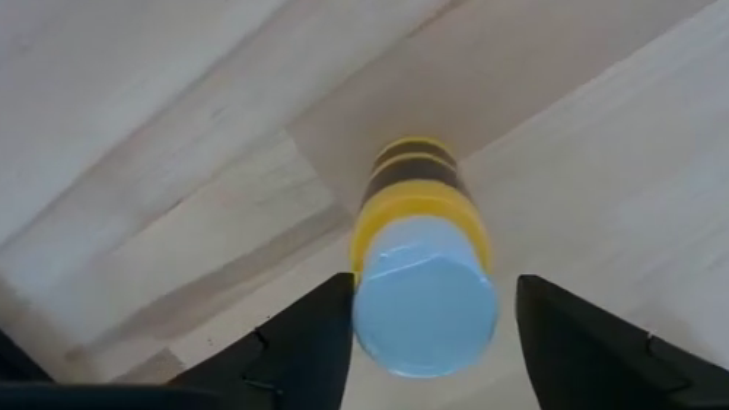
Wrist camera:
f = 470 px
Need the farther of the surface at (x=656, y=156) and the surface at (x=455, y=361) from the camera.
It's the surface at (x=656, y=156).
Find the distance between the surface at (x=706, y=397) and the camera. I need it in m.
0.054 meters, roughly.
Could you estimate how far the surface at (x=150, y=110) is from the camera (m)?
Maybe 0.181 meters.
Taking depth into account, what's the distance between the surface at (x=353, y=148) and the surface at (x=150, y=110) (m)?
Around 0.077 meters.
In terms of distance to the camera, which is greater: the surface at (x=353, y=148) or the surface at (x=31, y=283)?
The surface at (x=31, y=283) is the more distant one.
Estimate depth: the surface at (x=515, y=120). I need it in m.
0.171 meters.
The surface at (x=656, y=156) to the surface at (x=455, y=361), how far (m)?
Around 0.131 meters.
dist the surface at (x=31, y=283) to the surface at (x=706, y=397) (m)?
Roughly 0.242 meters in a straight line.
